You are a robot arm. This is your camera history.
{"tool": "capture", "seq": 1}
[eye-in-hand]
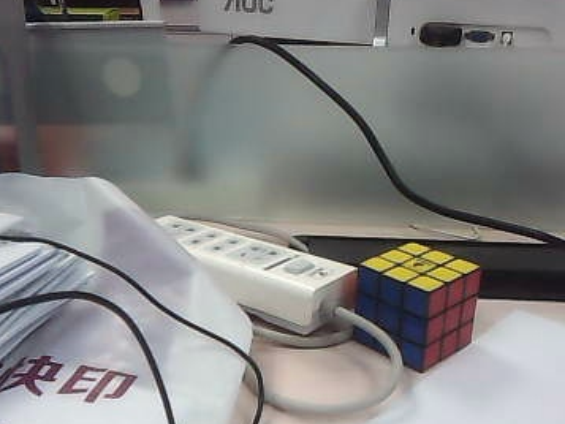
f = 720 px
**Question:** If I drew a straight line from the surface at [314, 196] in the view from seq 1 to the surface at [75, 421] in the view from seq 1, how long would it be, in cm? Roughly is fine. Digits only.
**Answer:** 38

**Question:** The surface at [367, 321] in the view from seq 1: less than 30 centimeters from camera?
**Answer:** no

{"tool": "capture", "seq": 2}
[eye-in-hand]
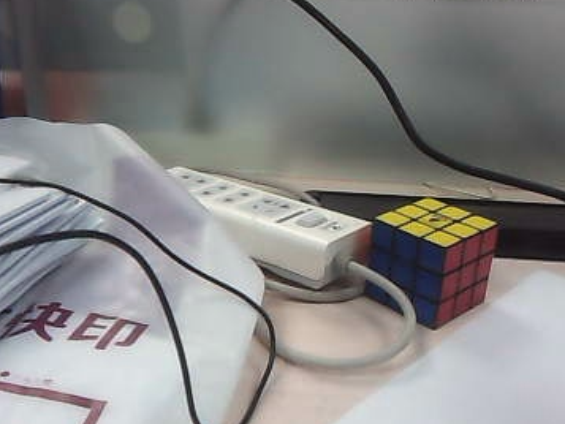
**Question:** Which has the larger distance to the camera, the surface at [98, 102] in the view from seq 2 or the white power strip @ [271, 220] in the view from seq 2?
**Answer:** surface at [98, 102] in the view from seq 2

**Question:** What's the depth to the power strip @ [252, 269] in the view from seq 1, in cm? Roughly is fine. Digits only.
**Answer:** 49

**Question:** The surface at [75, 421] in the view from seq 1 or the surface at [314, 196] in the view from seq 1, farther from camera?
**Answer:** surface at [314, 196] in the view from seq 1

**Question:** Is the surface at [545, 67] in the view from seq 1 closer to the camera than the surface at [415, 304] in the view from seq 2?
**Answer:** no

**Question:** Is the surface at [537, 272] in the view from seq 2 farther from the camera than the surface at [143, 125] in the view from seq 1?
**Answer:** no

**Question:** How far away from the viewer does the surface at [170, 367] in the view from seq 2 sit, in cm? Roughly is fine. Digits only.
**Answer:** 36

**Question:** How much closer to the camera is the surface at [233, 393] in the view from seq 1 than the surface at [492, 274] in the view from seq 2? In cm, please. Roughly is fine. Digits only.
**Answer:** 14

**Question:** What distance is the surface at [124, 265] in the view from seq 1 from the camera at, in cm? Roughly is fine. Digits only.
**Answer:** 46

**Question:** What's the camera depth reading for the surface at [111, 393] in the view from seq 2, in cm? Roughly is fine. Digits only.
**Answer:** 34

